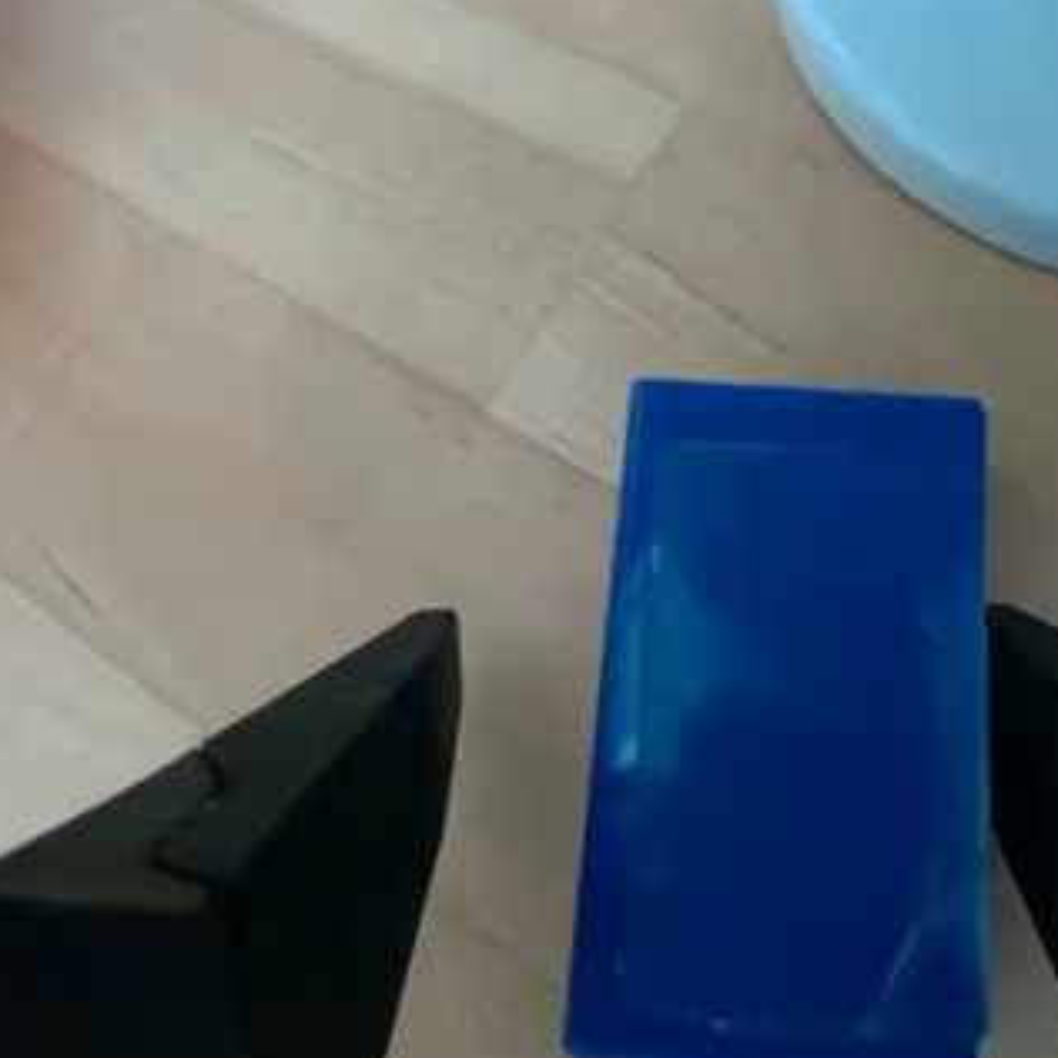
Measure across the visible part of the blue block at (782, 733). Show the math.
Actual span ≈ 3.3 cm
Endpoints: (601, 723), (982, 745)
Apparent span = √((982 - 601)² + (745 - 723)²) = 382 px
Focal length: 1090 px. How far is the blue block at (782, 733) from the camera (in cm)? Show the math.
Distance from the camera = focal length × actual span / apparent span = 1090 × 3.3 / 382 = 9.4 cm
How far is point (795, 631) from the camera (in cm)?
9.6
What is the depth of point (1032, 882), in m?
0.093
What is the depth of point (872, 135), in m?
0.123
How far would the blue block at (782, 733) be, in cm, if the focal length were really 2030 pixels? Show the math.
Distance from the camera = focal length × actual span / apparent span = 2030 × 3.3 / 382 = 17.5 cm
